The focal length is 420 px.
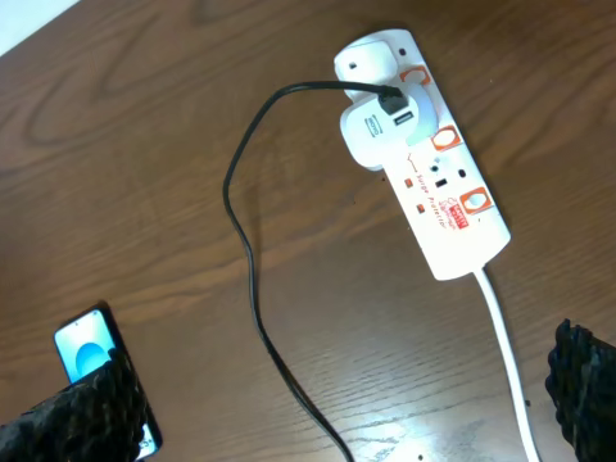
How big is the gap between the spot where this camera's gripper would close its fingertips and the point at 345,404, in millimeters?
296

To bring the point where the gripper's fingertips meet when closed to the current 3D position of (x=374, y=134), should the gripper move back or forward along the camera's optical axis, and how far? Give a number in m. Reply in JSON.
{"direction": "forward", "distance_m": 0.204}

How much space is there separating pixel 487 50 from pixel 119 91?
36.0 cm

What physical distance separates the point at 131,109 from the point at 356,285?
293 mm

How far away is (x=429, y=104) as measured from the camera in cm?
29.1

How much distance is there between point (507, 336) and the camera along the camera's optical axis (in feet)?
1.055

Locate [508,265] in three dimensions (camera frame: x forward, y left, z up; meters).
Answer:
(0.324, -0.161, -0.027)

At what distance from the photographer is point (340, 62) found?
0.338m

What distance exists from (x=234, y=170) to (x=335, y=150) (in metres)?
0.099

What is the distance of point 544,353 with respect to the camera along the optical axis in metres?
0.315

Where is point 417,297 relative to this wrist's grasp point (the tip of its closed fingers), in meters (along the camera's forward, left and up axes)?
(0.251, -0.088, -0.021)

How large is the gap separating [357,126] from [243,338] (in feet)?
0.730

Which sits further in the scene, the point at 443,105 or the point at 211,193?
the point at 211,193

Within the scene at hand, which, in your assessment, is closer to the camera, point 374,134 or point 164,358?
point 374,134

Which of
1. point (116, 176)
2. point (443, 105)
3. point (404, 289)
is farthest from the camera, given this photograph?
point (116, 176)

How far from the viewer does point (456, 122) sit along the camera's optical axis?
1.106 ft

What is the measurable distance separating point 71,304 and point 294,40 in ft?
1.181

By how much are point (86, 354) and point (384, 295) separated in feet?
1.039

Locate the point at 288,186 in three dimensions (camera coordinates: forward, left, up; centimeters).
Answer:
(38.2, 1.8, 4.0)

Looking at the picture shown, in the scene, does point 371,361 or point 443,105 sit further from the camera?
point 371,361

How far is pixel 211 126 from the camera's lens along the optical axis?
0.408 meters

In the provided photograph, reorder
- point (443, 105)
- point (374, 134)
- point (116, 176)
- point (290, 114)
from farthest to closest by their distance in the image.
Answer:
point (116, 176), point (290, 114), point (443, 105), point (374, 134)

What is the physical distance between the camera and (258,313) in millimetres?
391

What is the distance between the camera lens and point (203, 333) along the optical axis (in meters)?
0.409

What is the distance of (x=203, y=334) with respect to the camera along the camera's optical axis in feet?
1.343

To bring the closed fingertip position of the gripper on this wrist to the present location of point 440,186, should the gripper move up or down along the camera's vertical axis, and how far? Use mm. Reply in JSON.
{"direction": "up", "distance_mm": 68}

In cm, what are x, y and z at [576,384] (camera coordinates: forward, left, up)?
(7.6, -5.1, -2.9)
